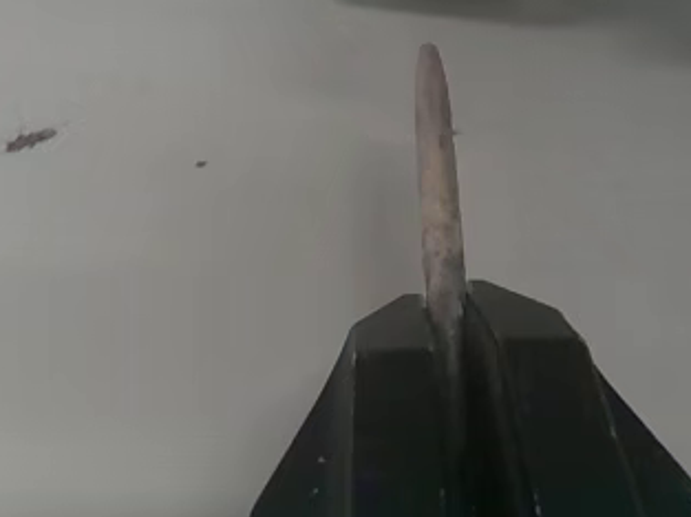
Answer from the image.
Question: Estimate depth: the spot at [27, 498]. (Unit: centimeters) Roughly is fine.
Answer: 10 cm.

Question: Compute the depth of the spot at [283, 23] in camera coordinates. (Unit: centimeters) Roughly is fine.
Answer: 14 cm.

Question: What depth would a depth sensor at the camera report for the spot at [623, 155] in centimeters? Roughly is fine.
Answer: 13 cm.

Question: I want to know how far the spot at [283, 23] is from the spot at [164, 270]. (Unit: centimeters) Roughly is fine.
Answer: 5 cm.

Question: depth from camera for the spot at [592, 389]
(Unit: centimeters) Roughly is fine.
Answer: 7 cm.

